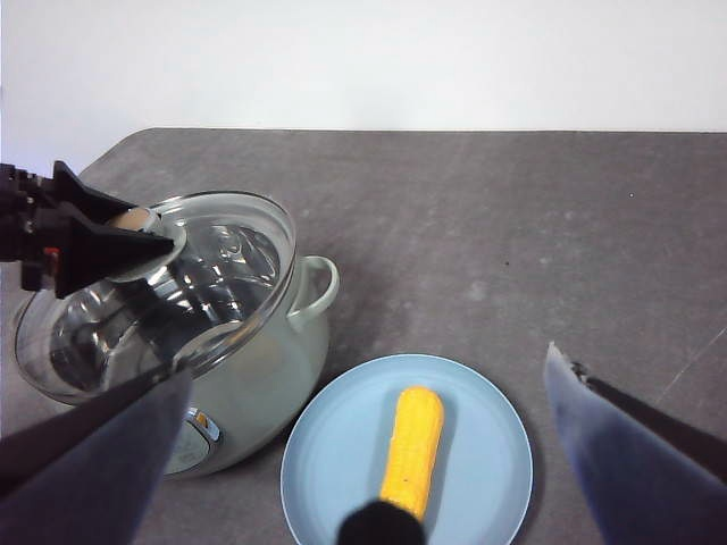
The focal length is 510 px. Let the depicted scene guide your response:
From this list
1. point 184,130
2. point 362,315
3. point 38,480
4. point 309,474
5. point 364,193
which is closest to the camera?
point 38,480

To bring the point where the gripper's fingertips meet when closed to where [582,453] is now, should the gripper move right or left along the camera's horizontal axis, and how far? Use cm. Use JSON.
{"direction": "right", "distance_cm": 4.7}

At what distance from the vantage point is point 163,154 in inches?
37.11

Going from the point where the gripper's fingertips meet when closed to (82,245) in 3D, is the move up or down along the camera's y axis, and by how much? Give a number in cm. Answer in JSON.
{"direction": "up", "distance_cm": 4.4}

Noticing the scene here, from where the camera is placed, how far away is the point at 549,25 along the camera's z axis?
65.8 cm

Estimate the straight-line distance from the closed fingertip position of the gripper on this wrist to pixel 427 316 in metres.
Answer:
0.41

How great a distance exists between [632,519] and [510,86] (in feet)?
2.37

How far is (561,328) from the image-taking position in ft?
1.64

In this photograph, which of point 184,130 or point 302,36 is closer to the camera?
point 302,36

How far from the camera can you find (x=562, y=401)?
0.12m

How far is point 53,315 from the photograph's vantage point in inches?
18.13

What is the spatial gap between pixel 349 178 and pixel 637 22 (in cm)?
41.7

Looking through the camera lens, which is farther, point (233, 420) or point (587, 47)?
point (587, 47)

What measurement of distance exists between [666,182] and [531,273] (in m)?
0.22

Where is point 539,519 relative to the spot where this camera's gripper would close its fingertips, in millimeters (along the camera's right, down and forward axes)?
(123, 158, 246)

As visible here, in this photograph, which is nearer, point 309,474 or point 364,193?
point 309,474

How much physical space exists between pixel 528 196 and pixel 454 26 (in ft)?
0.85

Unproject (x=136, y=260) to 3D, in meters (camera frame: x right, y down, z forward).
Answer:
(-0.185, -0.008, 0.403)

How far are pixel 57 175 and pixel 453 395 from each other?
37.1 cm

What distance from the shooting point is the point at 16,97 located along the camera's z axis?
1098mm

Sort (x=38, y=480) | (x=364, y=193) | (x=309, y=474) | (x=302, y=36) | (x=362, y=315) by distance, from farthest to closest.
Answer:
(x=302, y=36), (x=364, y=193), (x=362, y=315), (x=309, y=474), (x=38, y=480)

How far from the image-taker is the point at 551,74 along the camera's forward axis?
0.70m

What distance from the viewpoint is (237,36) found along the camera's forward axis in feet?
2.71

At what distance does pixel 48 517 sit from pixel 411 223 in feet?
1.97

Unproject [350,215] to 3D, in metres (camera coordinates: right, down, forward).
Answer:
(-0.031, -0.077, 0.700)

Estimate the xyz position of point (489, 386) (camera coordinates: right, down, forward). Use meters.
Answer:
(0.100, 0.100, 0.443)

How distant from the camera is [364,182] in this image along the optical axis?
753 millimetres
